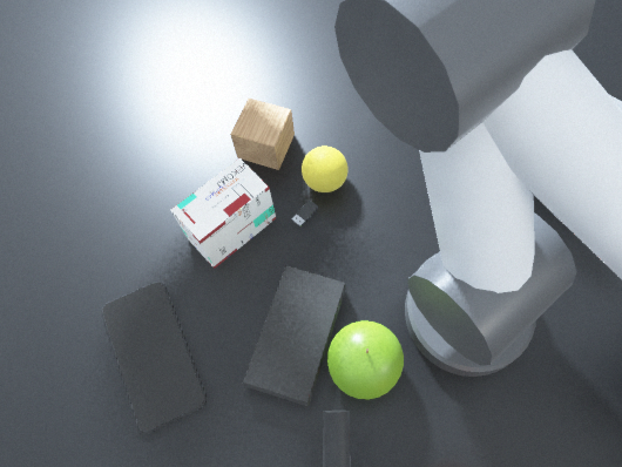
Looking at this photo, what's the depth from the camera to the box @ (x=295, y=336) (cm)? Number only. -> 62.7
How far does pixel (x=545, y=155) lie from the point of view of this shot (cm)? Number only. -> 36.2
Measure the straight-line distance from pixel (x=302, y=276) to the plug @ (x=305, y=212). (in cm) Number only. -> 9.1
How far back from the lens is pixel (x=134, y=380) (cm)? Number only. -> 63.8
